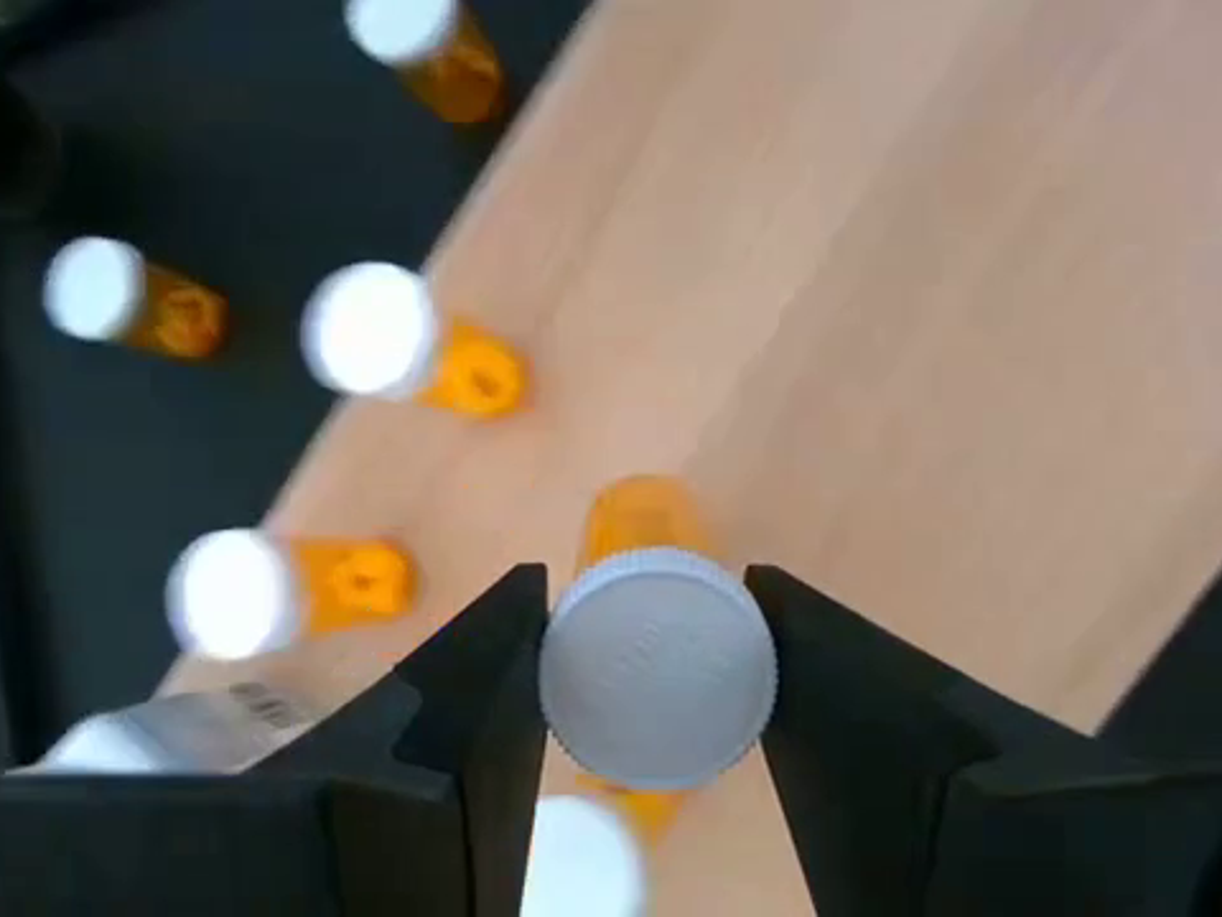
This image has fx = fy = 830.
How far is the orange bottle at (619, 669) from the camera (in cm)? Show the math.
Physical span ≈ 2.4 cm
Opposite edges: (545, 714), (748, 592)
Span in the image = sqrt((748 - 545)^2 + (714 - 592)^2) = 237 px
Depth = focal length * physical span / span in the image = 830 * 2.4 / 237 = 8.4 cm
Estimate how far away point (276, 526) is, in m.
0.231
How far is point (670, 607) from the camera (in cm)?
8.5
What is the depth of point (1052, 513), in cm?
17.4
